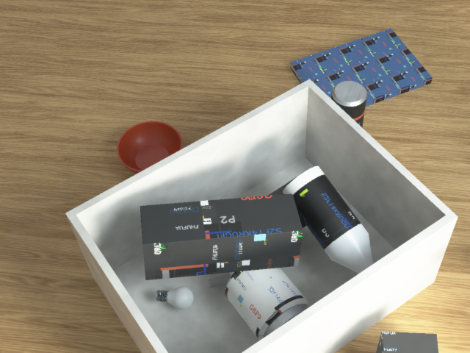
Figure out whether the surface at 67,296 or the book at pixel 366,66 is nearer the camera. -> the surface at 67,296
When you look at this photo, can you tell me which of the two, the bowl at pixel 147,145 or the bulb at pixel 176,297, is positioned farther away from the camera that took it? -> the bowl
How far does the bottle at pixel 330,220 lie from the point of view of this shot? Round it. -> 96 centimetres
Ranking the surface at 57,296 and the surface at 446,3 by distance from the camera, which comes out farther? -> the surface at 446,3
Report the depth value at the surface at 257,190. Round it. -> 113 centimetres
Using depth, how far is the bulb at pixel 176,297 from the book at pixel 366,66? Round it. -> 56 centimetres
